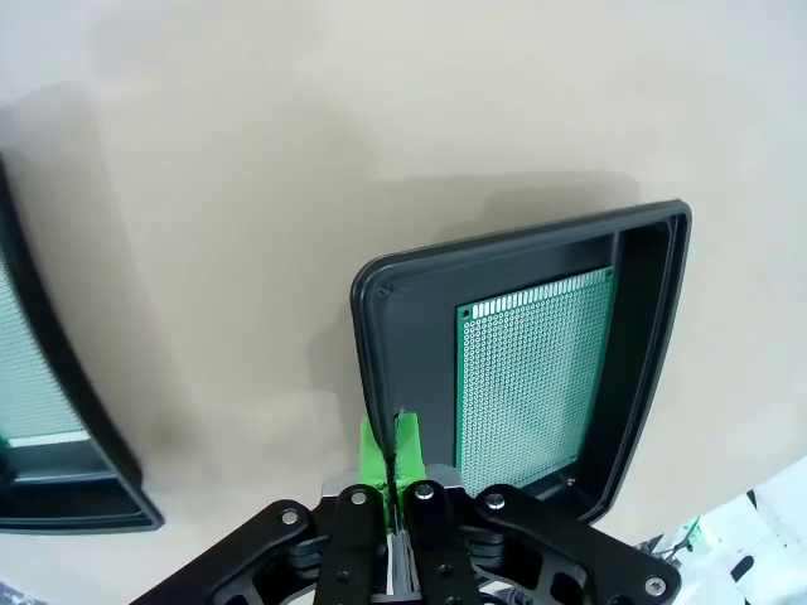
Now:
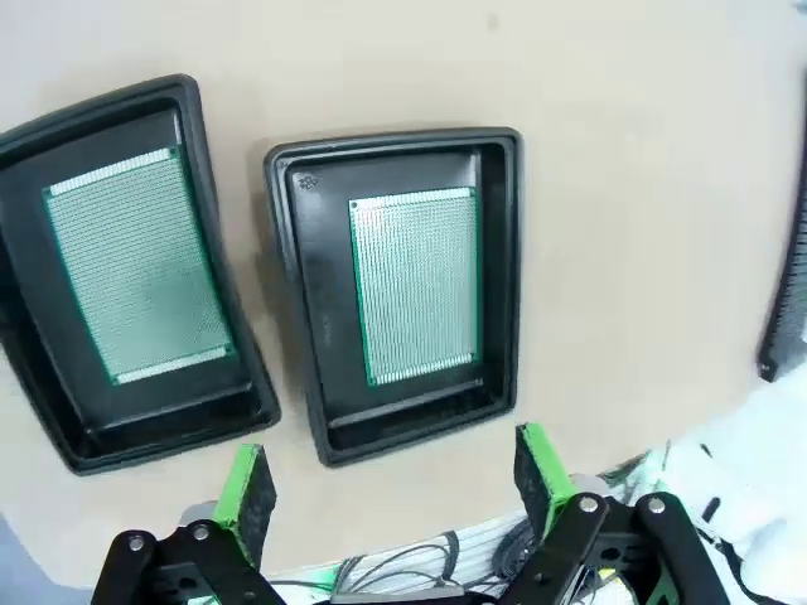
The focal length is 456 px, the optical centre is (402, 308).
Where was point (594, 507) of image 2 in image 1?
on the gripper
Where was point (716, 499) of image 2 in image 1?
[749, 558]
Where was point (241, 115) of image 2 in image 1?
[66, 140]
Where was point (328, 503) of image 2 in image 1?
hidden
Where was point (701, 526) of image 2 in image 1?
[727, 581]
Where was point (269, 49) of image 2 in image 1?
[95, 37]
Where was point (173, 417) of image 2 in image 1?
[64, 491]
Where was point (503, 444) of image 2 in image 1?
hidden
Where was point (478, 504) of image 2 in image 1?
hidden
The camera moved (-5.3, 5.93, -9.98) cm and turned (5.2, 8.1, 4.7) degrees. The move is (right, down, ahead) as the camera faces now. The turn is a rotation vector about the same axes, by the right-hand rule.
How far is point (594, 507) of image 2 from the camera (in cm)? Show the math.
Match in image 1: it moves with the camera, so can't triangulate
Estimated depth ≈ 9.4 cm
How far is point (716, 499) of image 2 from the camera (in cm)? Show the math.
Match in image 1: (749, 558)
Lens distortion: too large to triangulate
Estimated depth ≈ 65.9 cm
